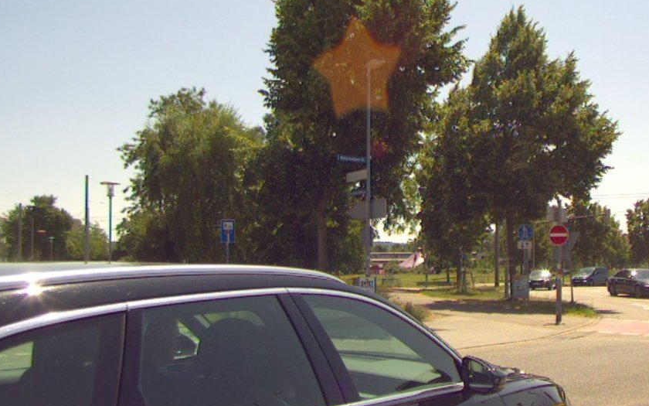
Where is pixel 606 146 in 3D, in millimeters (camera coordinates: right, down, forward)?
(11464, -2209, 30704)

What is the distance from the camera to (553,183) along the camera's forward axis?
29.2m

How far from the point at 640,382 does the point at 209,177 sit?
35.2 m

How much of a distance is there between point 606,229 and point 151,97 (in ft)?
156

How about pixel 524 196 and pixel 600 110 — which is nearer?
pixel 524 196

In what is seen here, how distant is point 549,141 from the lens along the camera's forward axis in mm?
30506

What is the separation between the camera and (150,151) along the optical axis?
1774 inches

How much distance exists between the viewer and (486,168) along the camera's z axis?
2978 cm

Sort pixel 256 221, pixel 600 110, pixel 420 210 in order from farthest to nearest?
1. pixel 420 210
2. pixel 256 221
3. pixel 600 110

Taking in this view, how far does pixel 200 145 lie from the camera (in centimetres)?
4165

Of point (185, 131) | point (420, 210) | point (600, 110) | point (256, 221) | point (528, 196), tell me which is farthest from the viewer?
point (420, 210)

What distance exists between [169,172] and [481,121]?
62.1ft

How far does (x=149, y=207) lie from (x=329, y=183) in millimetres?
26880

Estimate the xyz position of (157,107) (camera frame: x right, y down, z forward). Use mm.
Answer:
(-11433, -6211, 53434)

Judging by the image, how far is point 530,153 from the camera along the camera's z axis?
2896 centimetres

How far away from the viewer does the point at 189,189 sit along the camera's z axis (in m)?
42.8

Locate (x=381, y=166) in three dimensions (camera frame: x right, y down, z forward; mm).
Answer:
(1896, -1140, 25159)

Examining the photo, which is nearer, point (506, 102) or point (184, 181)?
point (506, 102)

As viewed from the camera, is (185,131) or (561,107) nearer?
(561,107)

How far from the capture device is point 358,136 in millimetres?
24552

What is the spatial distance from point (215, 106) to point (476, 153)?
69.5ft

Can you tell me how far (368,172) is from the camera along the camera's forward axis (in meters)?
21.7

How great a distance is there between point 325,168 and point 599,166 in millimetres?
13218
